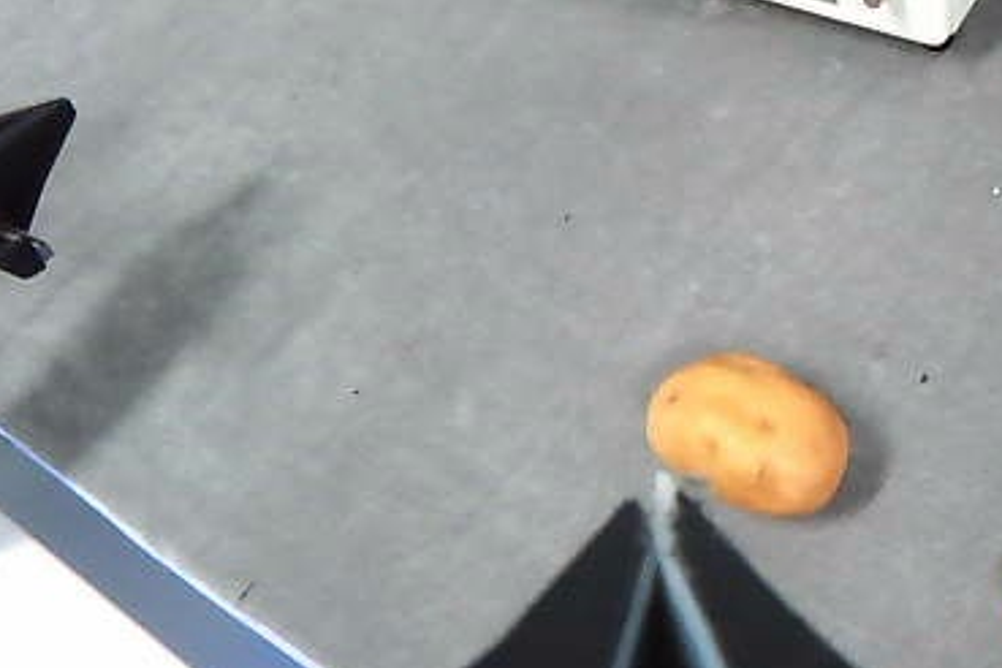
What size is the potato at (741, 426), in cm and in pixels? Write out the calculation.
True size ~ 8.6 cm
Opposite edges: (664, 381), (837, 483)
Size in pixels = sqrt((837 - 664)**2 + (483 - 381)**2) = 201 px
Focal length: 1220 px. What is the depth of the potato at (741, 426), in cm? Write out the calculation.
Depth = focal length * true size / size in pixels = 1220 * 8.6 / 201 = 52.2 cm
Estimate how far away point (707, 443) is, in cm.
51.2
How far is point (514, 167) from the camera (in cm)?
68.7
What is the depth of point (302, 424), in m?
0.615
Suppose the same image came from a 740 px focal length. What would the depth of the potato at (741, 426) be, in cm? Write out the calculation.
Depth = focal length * true size / size in pixels = 740 * 8.6 / 201 = 31.7 cm
